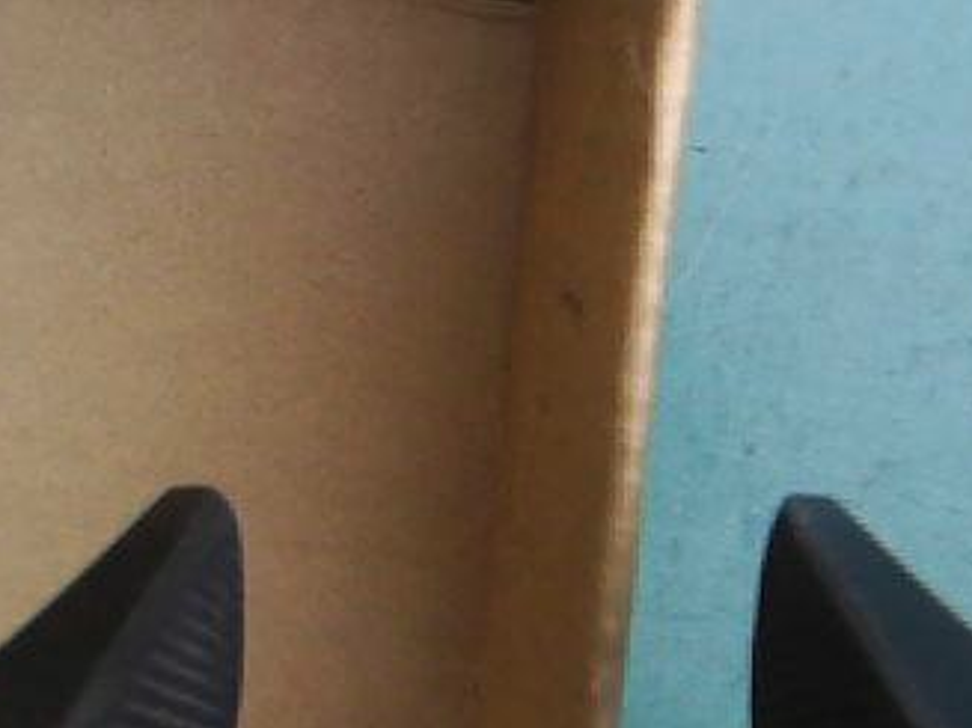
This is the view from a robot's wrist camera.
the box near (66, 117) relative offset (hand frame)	Left: 6.8 centimeters, up: 0.5 centimeters, forward: 11.9 centimeters.
